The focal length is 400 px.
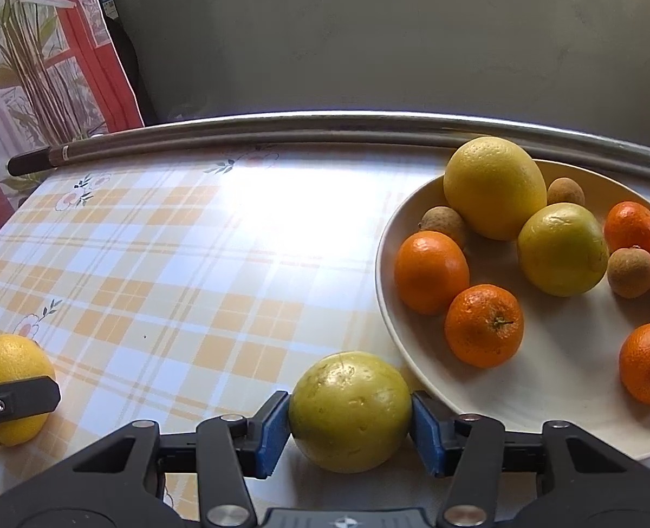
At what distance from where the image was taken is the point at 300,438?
0.120 m

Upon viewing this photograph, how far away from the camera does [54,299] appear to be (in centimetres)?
25.6

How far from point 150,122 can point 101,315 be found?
1.514 metres

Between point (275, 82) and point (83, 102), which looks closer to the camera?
point (83, 102)

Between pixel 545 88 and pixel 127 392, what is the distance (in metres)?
1.336

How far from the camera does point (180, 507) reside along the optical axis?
143mm

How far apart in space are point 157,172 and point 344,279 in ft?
0.772

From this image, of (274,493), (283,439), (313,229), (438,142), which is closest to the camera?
(283,439)

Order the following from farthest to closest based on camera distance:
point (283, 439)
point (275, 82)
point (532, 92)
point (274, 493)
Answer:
point (275, 82), point (532, 92), point (274, 493), point (283, 439)

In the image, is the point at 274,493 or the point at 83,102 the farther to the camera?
the point at 83,102

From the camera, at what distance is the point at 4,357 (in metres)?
0.158

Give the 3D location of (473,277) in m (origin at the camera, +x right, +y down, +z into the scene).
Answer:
(0.079, 0.006, 0.205)

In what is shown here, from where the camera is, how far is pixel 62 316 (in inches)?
9.52

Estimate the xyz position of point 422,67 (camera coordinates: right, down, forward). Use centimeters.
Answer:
(30.0, -63.5, 115.9)

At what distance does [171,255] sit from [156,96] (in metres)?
1.518

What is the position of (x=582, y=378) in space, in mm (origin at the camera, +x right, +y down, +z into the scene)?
(118, 51, 153)

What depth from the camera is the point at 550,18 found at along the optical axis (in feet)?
2.925

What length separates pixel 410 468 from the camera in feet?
0.477

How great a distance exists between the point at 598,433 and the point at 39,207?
521 mm

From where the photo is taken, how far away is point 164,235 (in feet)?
0.919

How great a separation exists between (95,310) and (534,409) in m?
0.264

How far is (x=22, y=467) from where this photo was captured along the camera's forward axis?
16.3cm
